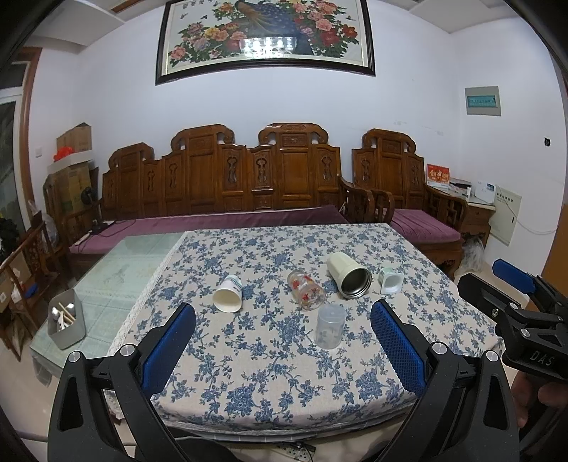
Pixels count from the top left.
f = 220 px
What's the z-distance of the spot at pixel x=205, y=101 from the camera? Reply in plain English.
About 1353 millimeters.

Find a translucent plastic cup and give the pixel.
x=331, y=330

